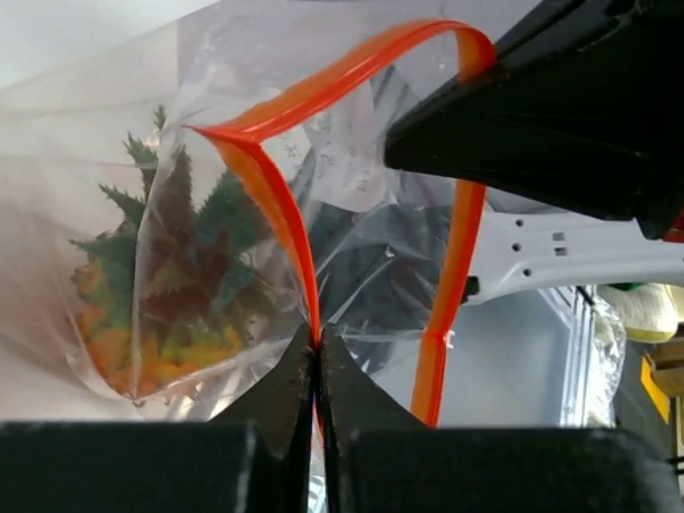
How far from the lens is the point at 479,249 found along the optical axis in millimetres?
342

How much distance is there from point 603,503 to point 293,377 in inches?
2.95

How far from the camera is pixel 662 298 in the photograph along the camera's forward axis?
4.884 ft

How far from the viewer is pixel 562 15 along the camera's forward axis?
0.158 metres

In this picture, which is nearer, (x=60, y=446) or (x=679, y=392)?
(x=60, y=446)

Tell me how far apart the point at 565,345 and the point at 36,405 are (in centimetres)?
74.8

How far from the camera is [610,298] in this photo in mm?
1388

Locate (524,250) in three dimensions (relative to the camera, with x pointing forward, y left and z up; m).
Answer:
(0.342, -0.119, 0.005)

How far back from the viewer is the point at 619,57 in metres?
0.138

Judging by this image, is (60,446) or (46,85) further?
(46,85)

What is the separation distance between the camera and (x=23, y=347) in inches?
11.15

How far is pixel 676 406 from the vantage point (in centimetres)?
381.3

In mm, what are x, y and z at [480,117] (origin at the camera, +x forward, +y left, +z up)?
(155, -41, 42)

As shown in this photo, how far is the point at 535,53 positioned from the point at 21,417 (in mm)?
303

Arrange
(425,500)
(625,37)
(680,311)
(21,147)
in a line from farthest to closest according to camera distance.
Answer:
(680,311) > (21,147) > (625,37) > (425,500)

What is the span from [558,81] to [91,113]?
0.297 meters

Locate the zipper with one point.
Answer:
[351, 70]

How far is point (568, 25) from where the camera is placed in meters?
0.149
